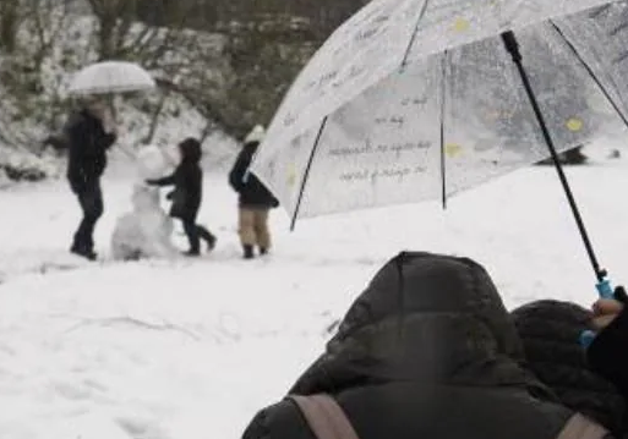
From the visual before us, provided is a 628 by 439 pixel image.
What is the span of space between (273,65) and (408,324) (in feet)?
107

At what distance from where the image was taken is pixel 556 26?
3.54m

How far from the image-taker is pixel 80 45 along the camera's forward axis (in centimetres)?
3357

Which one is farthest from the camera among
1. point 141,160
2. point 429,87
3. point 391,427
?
point 141,160

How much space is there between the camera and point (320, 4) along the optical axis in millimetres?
39279

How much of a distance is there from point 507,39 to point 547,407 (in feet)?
4.87

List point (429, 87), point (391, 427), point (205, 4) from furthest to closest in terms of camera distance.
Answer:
1. point (205, 4)
2. point (429, 87)
3. point (391, 427)

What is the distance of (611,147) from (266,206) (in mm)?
24751

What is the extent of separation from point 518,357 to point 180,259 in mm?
12506

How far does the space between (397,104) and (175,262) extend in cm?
1071

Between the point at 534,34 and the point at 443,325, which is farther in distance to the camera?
the point at 534,34

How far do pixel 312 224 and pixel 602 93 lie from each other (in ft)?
49.4

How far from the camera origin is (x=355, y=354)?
1892 millimetres

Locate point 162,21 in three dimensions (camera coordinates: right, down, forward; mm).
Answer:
(-4426, -5791, 33783)

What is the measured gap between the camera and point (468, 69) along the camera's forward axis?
138 inches

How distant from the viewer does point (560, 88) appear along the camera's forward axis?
3.61 m

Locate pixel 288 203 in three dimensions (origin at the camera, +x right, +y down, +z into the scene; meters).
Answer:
(-0.08, -0.05, 3.41)

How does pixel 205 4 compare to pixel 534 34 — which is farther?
pixel 205 4

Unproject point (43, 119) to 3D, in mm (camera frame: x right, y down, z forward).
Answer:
(-7121, -2616, 30391)

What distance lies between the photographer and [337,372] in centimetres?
189

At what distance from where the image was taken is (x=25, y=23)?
3209 cm

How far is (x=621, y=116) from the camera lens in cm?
358
